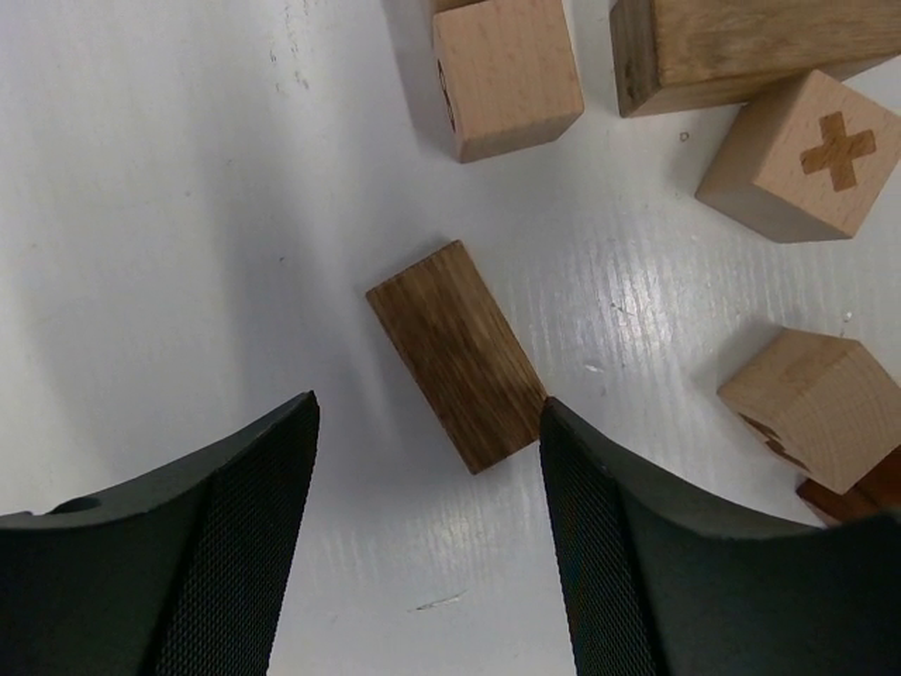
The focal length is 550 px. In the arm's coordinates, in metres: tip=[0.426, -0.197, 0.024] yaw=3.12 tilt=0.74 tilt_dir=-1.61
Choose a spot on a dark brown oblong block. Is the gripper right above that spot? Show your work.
Dark brown oblong block: at (445, 324)
Where the gripper would land: (426, 404)
Gap right in the image ≈ 0.005 m
Gap up in the image ≈ 0.022 m
Image right, in the arm's axes = (cos(yaw), sin(yaw)) = (cos(3.12), sin(3.12)) = (-1.000, 0.022)
Image up, in the arm's axes = (-sin(yaw), cos(yaw)) = (-0.022, -1.000)
Move = gap right × image right + gap up × image up = 0.005 × (-1.000, 0.022) + 0.022 × (-0.022, -1.000) = (-0.005, -0.022) m
New position = tip + move = (0.426, -0.197) + (-0.005, -0.022) = (0.421, -0.219) m
Distance to move = √((-0.005)² + (-0.022)²) = 0.023 m
Lined up (within 0.02 m)? 0.023 ≥ 0.02, so no
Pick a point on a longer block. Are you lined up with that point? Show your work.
Longer block: at (686, 55)
Where the gripper would land: (426, 404)
Gap right in the image ≈ 0.059 m
Gap up in the image ≈ 0.087 m
Image right, in the arm's axes = (cos(yaw), sin(yaw)) = (cos(3.12), sin(3.12)) = (-1.000, 0.022)
Image up, in the arm's axes = (-sin(yaw), cos(yaw)) = (-0.022, -1.000)
Move = gap right × image right + gap up × image up = 0.059 × (-1.000, 0.022) + 0.087 × (-0.022, -1.000) = (-0.061, -0.086) m
New position = tip + move = (0.426, -0.197) + (-0.061, -0.086) = (0.365, -0.283) m
Distance to move = √((-0.061)² + (-0.086)²) = 0.105 m
Lined up (within 0.02 m)? 0.105 ≥ 0.02, so no
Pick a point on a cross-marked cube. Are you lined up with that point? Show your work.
Cross-marked cube: at (803, 168)
Where the gripper would land: (426, 404)
Gap right in the image ≈ 0.090 m
Gap up in the image ≈ 0.063 m
Image right, in the arm's axes = (cos(yaw), sin(yaw)) = (cos(3.12), sin(3.12)) = (-1.000, 0.022)
Image up, in the arm's axes = (-sin(yaw), cos(yaw)) = (-0.022, -1.000)
Move = gap right × image right + gap up × image up = 0.090 × (-1.000, 0.022) + 0.063 × (-0.022, -1.000) = (-0.091, -0.061) m
New position = tip + move = (0.426, -0.197) + (-0.091, -0.061) = (0.335, -0.258) m
Distance to move = √((-0.091)² + (-0.061)²) = 0.110 m
Lined up (within 0.02 m)? 0.110 ≥ 0.02, so no
